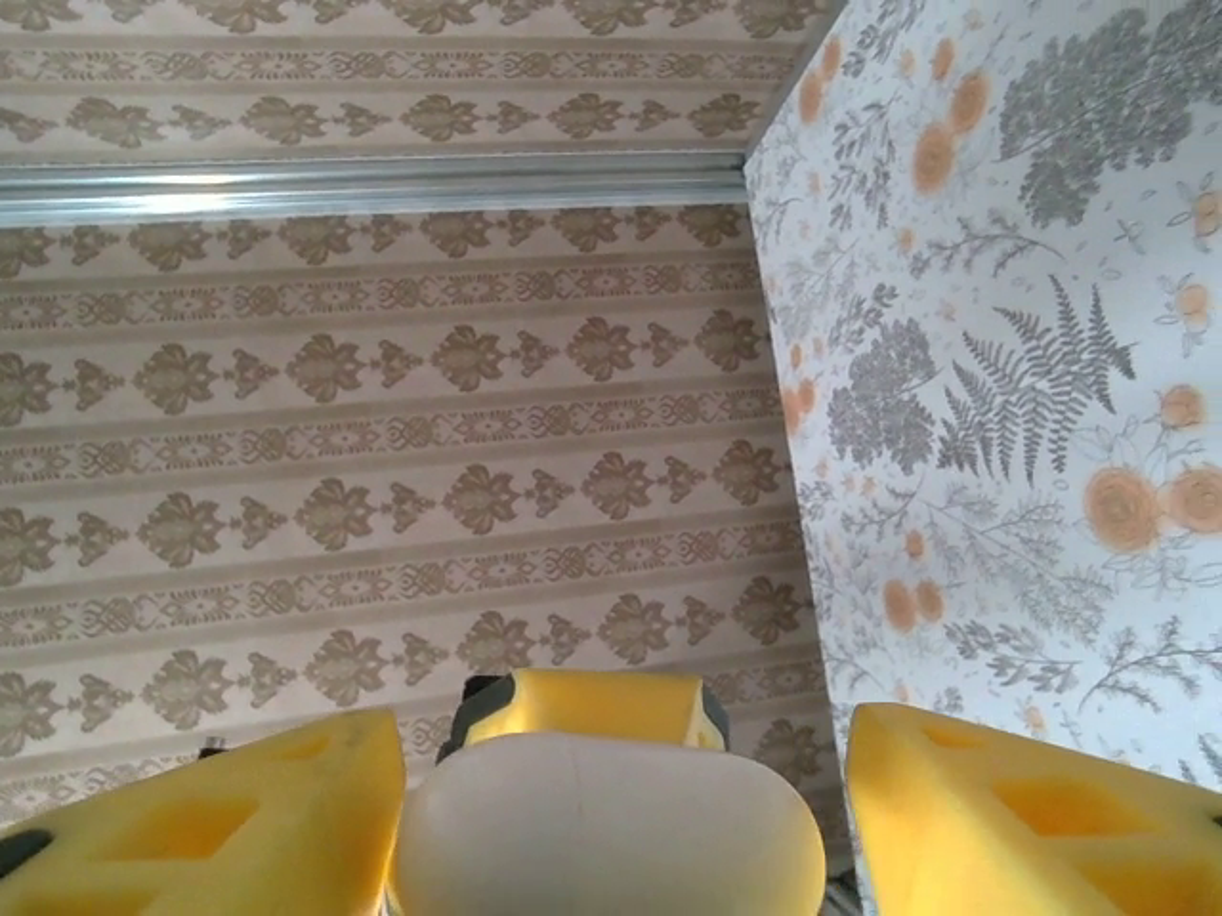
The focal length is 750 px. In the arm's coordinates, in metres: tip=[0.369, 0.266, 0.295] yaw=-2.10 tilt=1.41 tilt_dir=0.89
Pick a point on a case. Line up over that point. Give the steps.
Case: at (610, 831)
Spot straight below the gripper: (625, 741)
Gap right in the picture ≈ 0.013 m, after correcting for the viewing angle (in raw pixels, the point is left of the landing spot)
Gap up in the picture ≈ -0.002 m
Picture right, in the arm's axes = (cos(yaw), sin(yaw)) = (cos(-2.10), sin(-2.10)) = (-0.505, -0.863)
Picture up, in the arm's axes = (-sin(yaw), cos(yaw)) = (0.863, -0.505)
Move = gap right × picture right + gap up × picture up = 0.013 × (-0.505, -0.863) + (-0.002) × (0.863, -0.505) = (-0.008, -0.010) m
Target = tip + move = (0.369, 0.266) + (-0.008, -0.010) = (0.361, 0.256) m
Distance to move = √((-0.008)² + (-0.010)²) = 0.013 m
Lined up already (within 0.02 m)? 0.013 < 0.02, so yes
